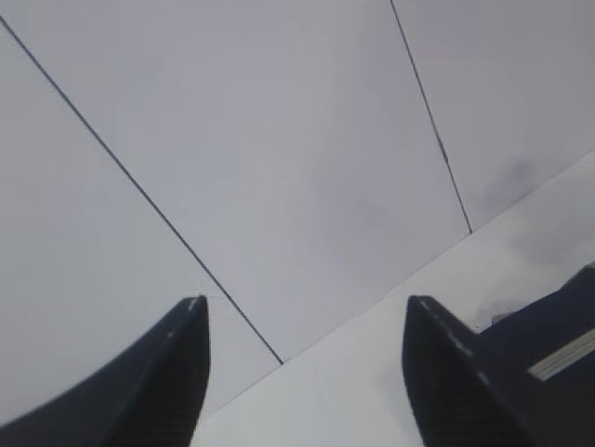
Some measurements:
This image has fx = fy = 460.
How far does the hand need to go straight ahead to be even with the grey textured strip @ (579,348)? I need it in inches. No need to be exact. 7 inches ahead.
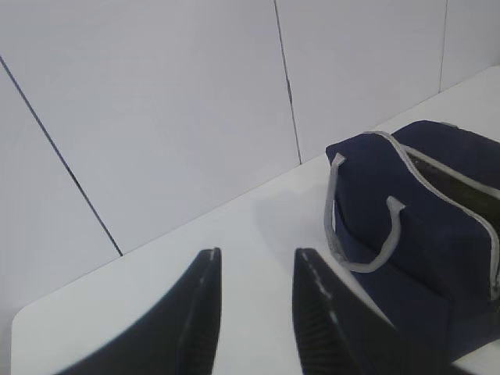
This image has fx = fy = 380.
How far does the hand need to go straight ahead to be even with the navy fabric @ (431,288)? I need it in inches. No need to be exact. 8 inches ahead.
